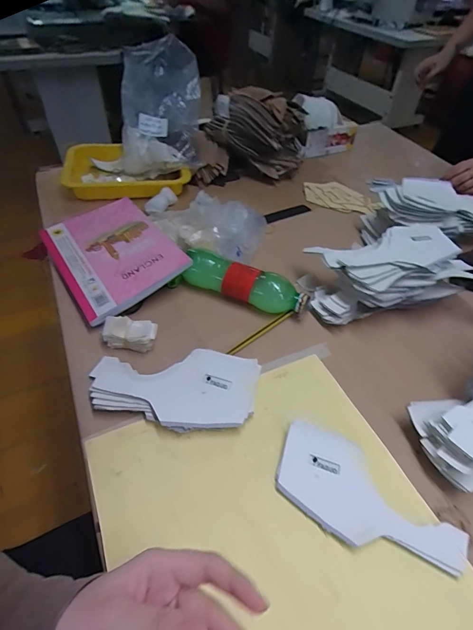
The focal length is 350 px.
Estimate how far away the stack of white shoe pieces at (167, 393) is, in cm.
44.1
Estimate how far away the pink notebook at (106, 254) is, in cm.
57.8
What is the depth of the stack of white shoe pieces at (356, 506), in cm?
37.6
